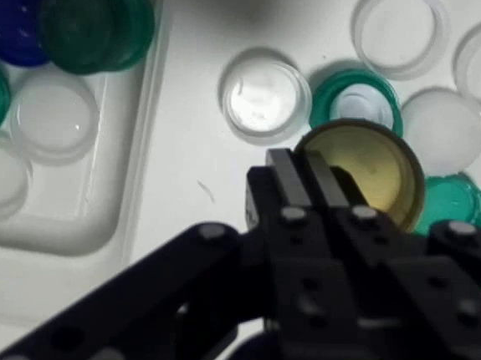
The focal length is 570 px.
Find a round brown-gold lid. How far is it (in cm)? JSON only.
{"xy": [382, 170], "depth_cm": 17.4}
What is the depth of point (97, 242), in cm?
28.1
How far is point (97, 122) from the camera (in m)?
0.26
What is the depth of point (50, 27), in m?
0.22
